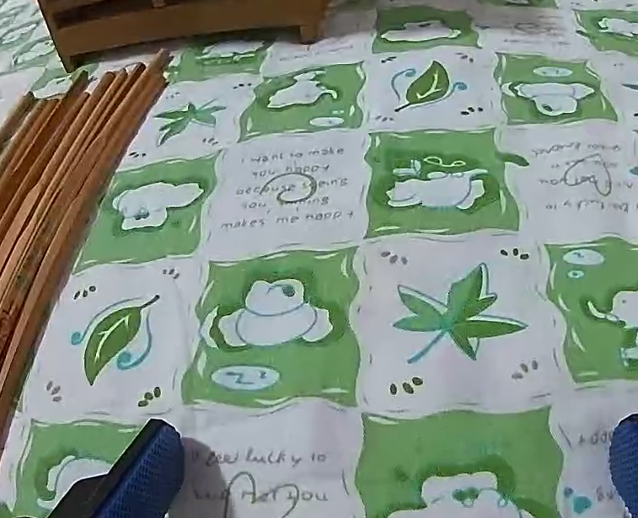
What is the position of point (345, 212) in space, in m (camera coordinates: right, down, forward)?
(0.007, -0.013, 0.147)

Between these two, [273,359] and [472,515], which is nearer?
[472,515]

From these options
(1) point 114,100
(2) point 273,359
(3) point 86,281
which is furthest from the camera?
(1) point 114,100

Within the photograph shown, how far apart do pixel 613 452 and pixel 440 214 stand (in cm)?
7.9

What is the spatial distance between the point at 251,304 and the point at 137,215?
0.186 ft

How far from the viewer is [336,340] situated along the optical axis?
0.406 feet

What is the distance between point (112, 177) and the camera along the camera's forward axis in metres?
0.177

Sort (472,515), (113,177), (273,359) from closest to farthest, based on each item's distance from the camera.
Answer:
(472,515), (273,359), (113,177)

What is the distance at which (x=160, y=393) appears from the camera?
12.3 centimetres

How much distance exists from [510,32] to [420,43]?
4.1 centimetres

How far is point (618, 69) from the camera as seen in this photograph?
176 mm

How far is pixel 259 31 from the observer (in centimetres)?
22.7

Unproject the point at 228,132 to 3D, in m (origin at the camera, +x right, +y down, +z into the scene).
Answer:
(-0.033, -0.045, 0.180)

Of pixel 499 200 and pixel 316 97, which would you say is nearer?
pixel 499 200

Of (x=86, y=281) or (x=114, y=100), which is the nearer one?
(x=86, y=281)

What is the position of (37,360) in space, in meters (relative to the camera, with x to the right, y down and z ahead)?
(-0.083, 0.028, 0.134)

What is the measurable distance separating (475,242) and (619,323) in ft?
0.145

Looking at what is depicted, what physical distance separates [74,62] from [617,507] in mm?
295

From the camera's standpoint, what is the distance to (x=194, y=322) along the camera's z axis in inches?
5.28

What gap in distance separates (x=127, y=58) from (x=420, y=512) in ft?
0.777

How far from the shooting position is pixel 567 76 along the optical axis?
17.5 centimetres

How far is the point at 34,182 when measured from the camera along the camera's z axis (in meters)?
0.182

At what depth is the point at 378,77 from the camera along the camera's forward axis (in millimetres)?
187
